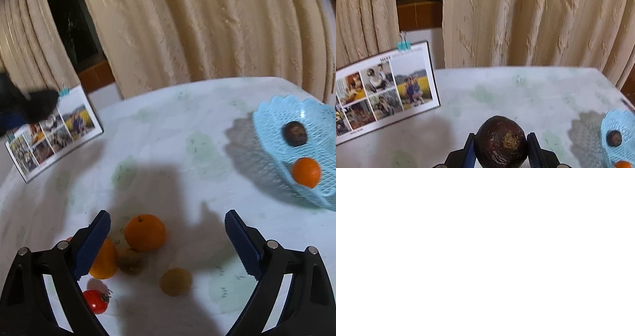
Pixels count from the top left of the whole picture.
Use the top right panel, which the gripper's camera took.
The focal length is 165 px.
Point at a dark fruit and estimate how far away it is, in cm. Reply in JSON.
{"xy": [501, 145], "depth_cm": 10.7}
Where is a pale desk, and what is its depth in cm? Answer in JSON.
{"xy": [530, 90], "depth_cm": 43.1}
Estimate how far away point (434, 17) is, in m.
0.567
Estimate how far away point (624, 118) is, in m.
0.330
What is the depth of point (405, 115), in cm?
30.1
